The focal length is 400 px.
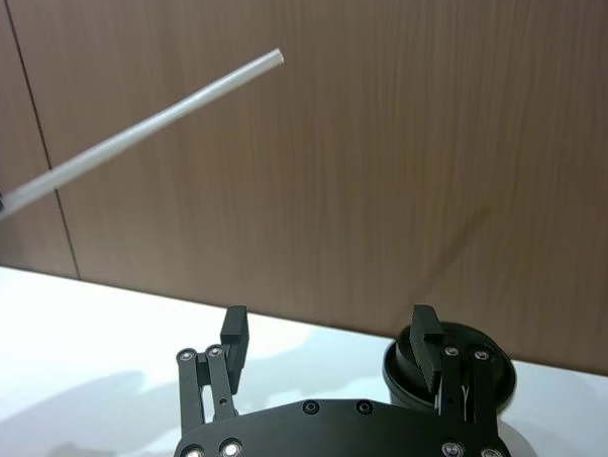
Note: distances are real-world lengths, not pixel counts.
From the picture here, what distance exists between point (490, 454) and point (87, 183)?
2.035 feet

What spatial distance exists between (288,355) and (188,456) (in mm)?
354

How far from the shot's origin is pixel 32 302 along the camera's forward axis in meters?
0.60

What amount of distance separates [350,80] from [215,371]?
1.079 ft

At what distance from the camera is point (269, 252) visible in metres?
0.50

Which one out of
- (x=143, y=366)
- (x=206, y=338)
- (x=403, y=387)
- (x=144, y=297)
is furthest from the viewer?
(x=144, y=297)

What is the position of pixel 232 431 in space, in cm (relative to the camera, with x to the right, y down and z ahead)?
(-2.0, 5.7, 11.1)

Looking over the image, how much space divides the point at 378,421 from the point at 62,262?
2.312 feet

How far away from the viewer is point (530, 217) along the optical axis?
0.37m

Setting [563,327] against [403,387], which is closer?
[403,387]

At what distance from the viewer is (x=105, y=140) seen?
542mm

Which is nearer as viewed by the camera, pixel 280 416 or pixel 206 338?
pixel 280 416

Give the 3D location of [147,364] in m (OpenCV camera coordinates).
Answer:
(-0.179, 0.156, 0.452)

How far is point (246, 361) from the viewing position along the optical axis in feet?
1.47

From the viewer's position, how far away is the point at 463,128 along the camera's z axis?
37.0 centimetres

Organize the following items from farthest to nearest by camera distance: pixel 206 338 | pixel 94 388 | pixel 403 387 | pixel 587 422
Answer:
pixel 206 338, pixel 94 388, pixel 587 422, pixel 403 387

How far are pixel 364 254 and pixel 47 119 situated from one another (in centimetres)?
49.2

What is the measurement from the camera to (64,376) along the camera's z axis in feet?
1.45

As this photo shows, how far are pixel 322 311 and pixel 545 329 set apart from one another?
0.25 m

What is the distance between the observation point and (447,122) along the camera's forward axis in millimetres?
374

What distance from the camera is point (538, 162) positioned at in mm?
356

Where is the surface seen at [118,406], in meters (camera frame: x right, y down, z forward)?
(-0.185, 0.178, 0.392)

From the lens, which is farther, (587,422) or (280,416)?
(587,422)
